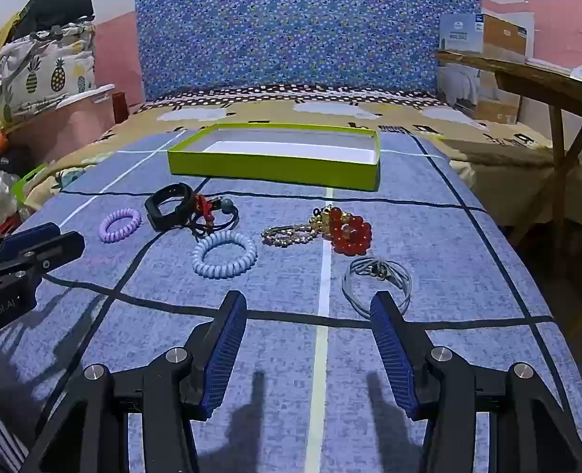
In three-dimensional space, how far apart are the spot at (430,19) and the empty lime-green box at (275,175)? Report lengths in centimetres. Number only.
153.3
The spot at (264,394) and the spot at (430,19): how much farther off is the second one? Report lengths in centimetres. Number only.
97.3
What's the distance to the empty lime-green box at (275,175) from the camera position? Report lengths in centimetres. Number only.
34.2
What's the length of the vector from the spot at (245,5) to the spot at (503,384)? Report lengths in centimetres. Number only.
166.0
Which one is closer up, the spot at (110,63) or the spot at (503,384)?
spot at (503,384)
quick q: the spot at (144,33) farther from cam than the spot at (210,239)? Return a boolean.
true
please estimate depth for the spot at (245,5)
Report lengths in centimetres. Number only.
114.1
